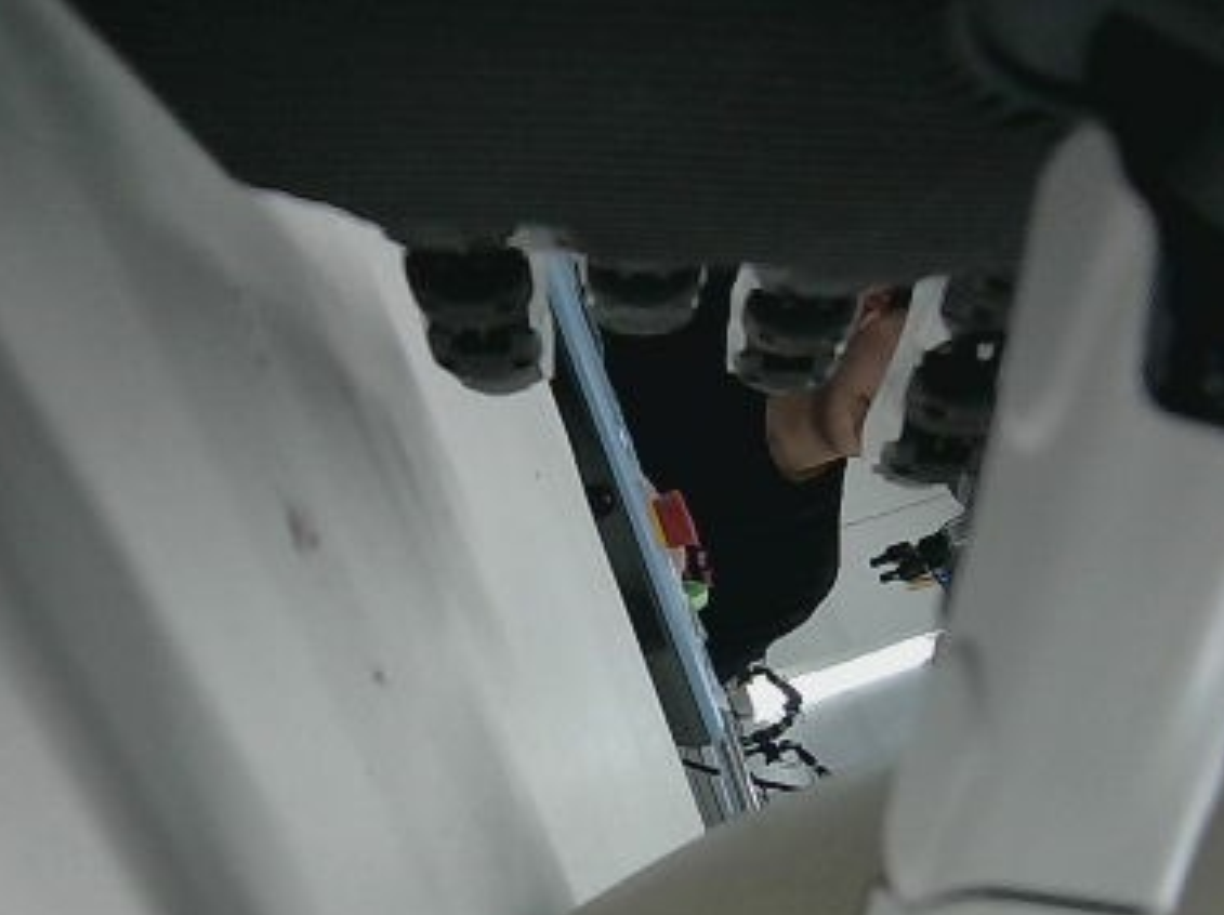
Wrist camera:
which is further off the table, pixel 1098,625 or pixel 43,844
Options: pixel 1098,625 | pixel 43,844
pixel 1098,625

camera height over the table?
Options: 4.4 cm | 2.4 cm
4.4 cm

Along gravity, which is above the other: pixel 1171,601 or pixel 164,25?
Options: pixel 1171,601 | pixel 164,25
pixel 1171,601

